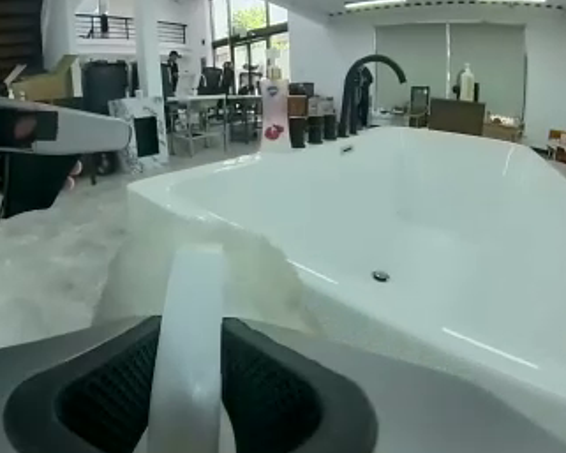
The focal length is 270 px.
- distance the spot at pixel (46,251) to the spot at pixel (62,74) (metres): 2.0
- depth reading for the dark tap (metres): 0.9
